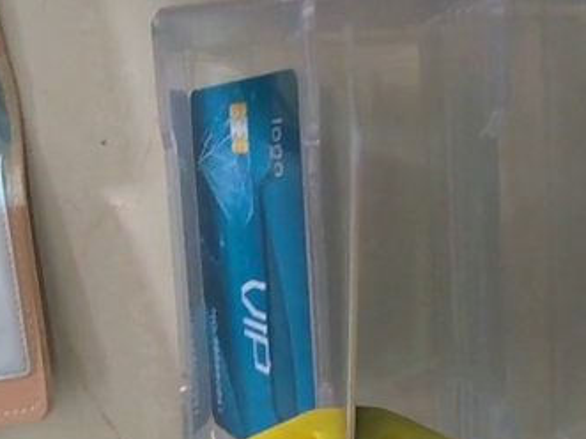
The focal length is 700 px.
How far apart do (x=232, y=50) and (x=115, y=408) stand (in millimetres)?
106

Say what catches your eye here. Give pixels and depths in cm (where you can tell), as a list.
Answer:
- blue credit card (254, 266): 14.7 cm
- thin card (354, 266): 16.3 cm
- clear plastic box (560, 215)

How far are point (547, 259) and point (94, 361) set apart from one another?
0.417 ft

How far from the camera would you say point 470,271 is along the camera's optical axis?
164 mm

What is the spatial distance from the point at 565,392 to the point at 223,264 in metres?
0.085

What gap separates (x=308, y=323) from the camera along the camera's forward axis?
0.144m

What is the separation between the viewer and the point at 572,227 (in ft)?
0.512

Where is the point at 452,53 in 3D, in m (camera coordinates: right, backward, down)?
(0.037, -0.160, -0.039)

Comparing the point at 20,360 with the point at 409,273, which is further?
the point at 20,360

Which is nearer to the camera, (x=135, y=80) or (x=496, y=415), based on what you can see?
(x=496, y=415)

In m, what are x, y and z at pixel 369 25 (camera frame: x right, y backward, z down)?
(0.018, -0.163, -0.046)

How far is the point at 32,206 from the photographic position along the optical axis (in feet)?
0.665

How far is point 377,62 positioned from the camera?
0.538ft

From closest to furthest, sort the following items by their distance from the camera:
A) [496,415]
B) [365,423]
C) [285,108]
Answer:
[365,423] < [285,108] < [496,415]

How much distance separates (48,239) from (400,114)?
107 mm

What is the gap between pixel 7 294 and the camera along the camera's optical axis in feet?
0.632

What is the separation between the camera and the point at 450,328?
167 mm

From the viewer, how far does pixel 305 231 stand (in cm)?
14.3
